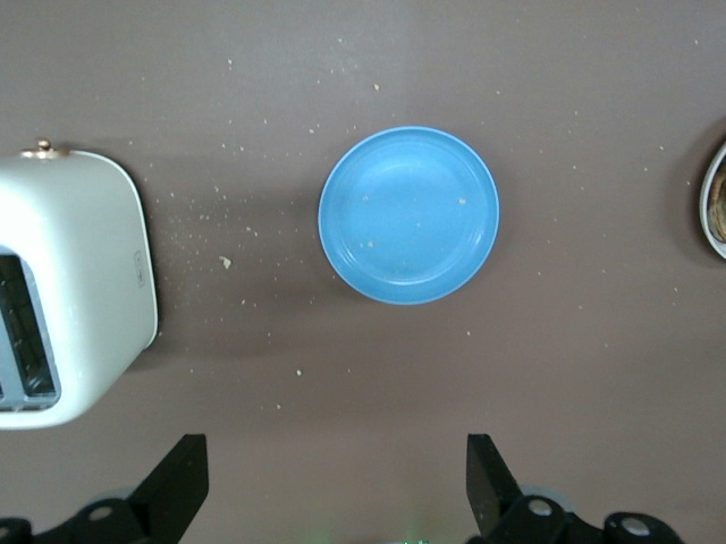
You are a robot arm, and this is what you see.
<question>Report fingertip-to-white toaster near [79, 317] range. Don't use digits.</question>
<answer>Thirty centimetres.</answer>
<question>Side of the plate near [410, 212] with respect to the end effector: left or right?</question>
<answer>Right.</answer>
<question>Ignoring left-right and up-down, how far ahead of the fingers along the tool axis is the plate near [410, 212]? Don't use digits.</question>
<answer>Thirty-four centimetres.</answer>
